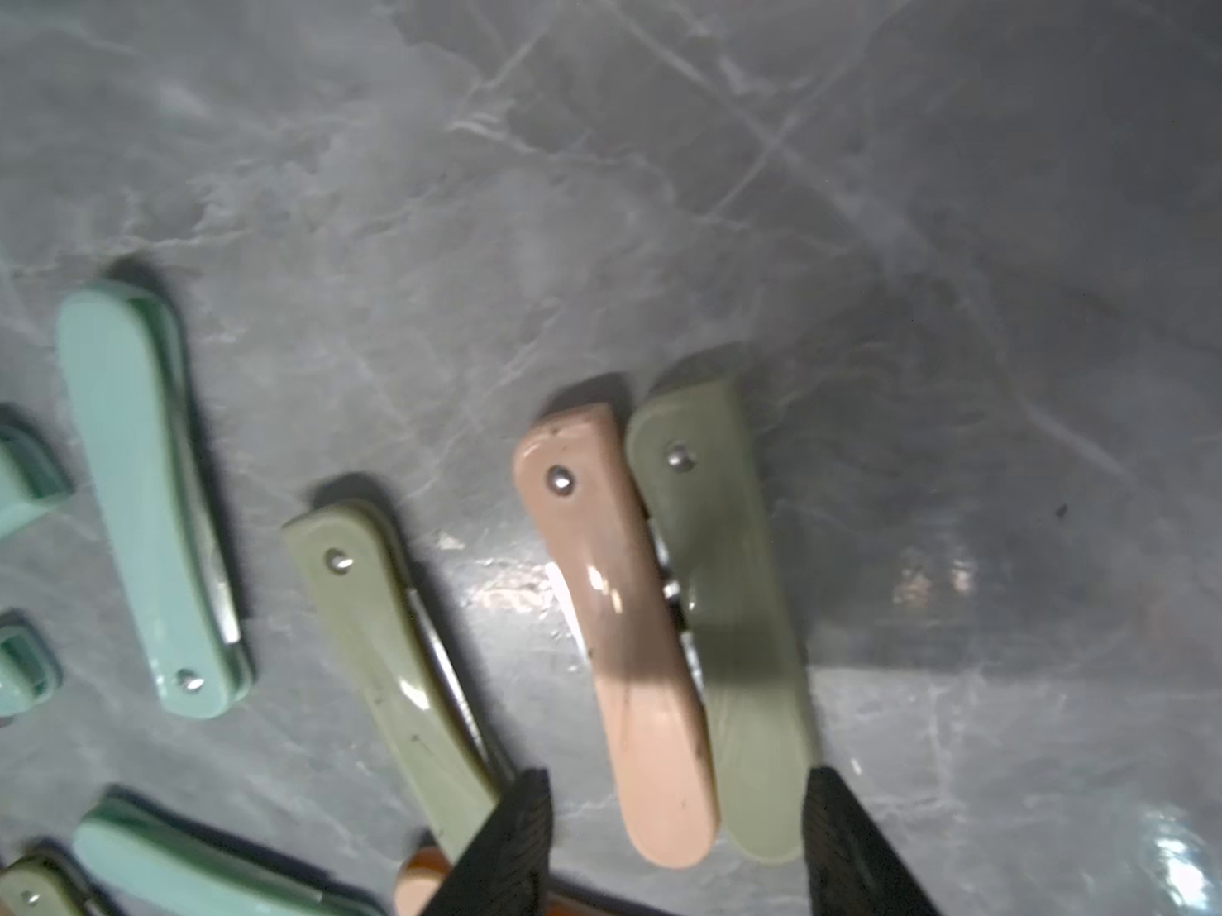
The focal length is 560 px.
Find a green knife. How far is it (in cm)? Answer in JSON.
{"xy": [688, 439], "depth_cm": 10.1}
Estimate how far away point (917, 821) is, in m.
0.123
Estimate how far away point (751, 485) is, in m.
0.105
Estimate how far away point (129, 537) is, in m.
0.126
